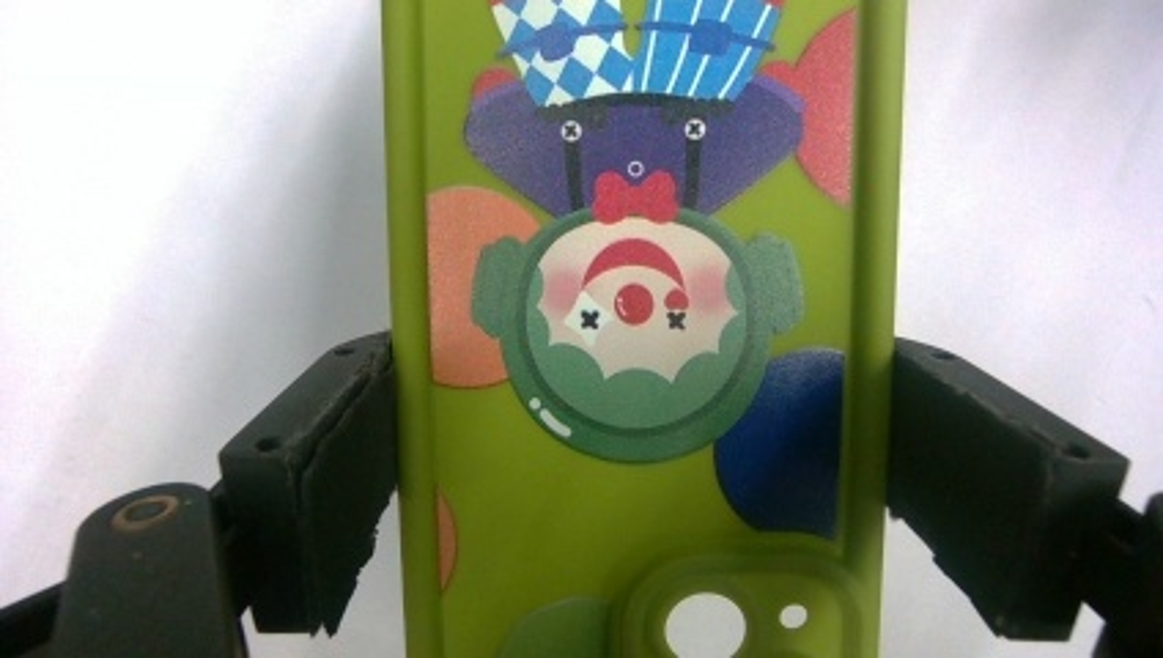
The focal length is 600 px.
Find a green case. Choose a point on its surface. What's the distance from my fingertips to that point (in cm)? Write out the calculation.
Where the fingertips would meet: pixel (632, 368), depth ≈ 11.4 cm
Green case: pixel (643, 143), depth ≈ 8.1 cm
Ahead = object depth − fingertip depth = 8.1 − 11.4 = -3.3 cm
Right of the fingertips ≈ -0.1 cm
Down from the fingertips ≈ -3.3 cm
Total distance = √(ahead² + right² + down²) = √((-3.3)² + (-0.1)² + (-3.3)²) = 4.7 cm
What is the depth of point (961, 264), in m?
0.162
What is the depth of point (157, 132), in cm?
15.7
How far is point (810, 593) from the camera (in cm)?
8.5
